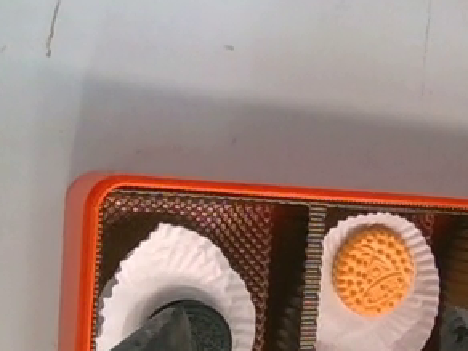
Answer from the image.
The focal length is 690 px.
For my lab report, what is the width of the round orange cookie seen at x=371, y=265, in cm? It measures about 4.8cm.
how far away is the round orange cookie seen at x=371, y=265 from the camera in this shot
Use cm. It's 38.1cm away.
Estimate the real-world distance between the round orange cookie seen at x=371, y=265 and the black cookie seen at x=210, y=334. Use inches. ~3.8in
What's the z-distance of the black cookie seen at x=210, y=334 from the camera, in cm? Estimated at 33.9cm.
